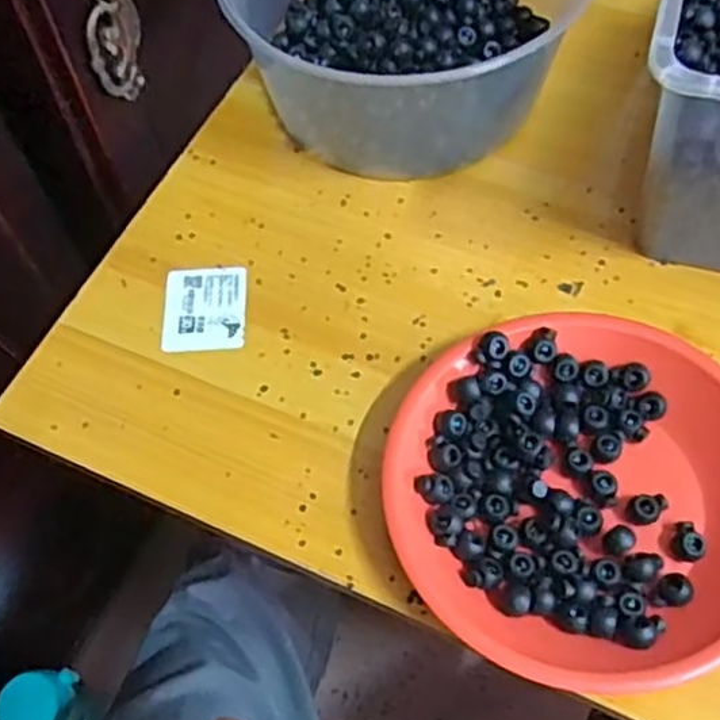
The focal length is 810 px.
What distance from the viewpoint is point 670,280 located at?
1.610 ft

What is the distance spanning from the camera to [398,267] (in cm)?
50.5

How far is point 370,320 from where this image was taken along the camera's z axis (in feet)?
1.594

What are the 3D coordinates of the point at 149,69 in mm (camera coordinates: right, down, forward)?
(-142, -194, 564)

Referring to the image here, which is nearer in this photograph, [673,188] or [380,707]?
[673,188]

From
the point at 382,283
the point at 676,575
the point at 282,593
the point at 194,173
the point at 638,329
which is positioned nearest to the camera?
the point at 676,575

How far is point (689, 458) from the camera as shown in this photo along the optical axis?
421 millimetres

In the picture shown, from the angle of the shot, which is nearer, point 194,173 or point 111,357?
point 111,357

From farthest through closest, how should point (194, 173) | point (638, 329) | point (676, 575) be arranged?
1. point (194, 173)
2. point (638, 329)
3. point (676, 575)

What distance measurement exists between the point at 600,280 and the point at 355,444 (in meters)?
0.179

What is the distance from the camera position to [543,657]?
373 mm

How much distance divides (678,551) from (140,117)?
1.439 ft

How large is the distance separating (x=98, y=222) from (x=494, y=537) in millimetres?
360

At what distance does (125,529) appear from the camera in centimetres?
84.8

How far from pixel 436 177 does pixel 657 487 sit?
9.51 inches

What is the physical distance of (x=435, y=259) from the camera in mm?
507

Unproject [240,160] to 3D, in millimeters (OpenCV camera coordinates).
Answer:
(-81, -133, 559)

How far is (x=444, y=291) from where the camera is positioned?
1.622ft

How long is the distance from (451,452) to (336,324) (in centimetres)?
11.2

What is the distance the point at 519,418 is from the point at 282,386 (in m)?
0.135

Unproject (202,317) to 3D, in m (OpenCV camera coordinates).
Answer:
(-0.096, -0.025, 0.493)

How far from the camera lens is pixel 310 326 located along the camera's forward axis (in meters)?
0.486

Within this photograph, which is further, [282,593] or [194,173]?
[282,593]
